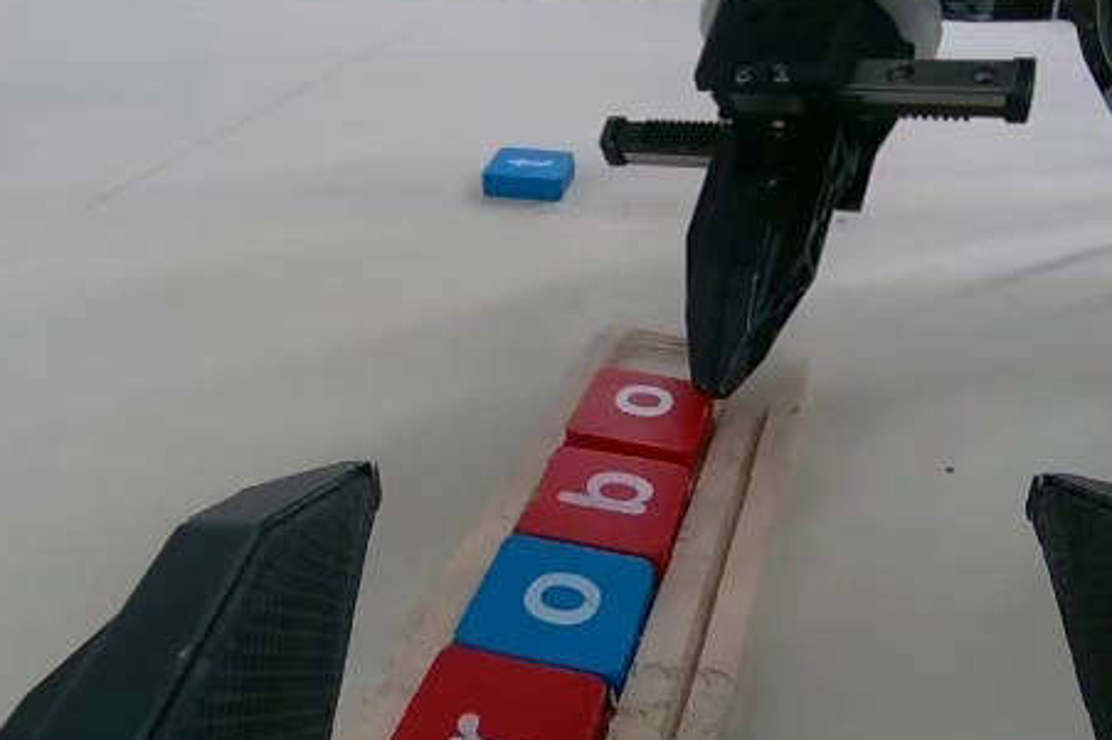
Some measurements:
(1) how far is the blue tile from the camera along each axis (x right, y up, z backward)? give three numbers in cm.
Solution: [-1.6, -3.0, -17.8]
